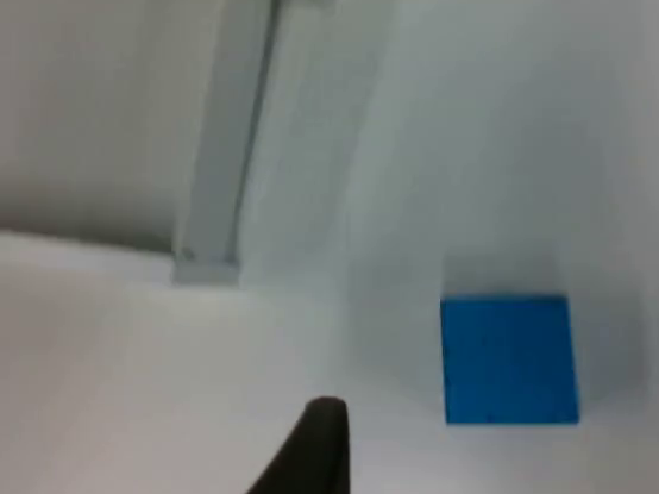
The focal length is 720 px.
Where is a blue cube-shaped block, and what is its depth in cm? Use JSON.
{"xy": [508, 354], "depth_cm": 26.7}
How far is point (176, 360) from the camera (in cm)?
32.6
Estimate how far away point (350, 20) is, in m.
0.358
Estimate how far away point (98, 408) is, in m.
0.323
